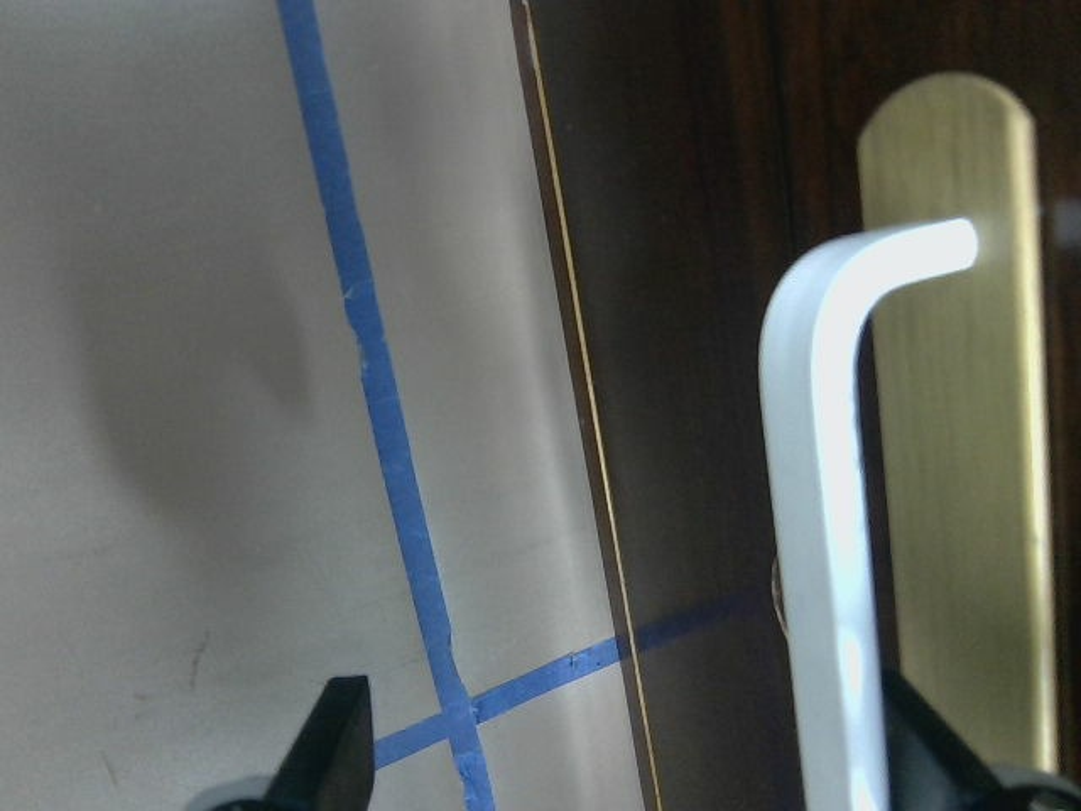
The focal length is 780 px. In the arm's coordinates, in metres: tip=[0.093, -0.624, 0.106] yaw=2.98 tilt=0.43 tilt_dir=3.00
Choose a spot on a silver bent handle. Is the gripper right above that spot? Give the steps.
Silver bent handle: at (828, 509)
Going straight down, the gripper lands at: (450, 553)
Error right in the image ~ 0.013 m
Error up in the image ~ 0.047 m
Image right, in the arm's axes = (cos(yaw), sin(yaw)) = (cos(2.98), sin(2.98)) = (-0.987, 0.161)
Image up, in the arm's axes = (-sin(yaw), cos(yaw)) = (-0.161, -0.987)
Move = error right * image right + error up * image up = 0.013 * (-0.987, 0.161) + 0.047 * (-0.161, -0.987) = (-0.020, -0.044) m
Target = tip + move = (0.093, -0.624) + (-0.020, -0.044) = (0.073, -0.668) m
Distance to move = sqrt((-0.020)**2 + (-0.044)**2) = 0.048 m
Lined up (within 0.02 m)? 0.048 >= 0.02, so no
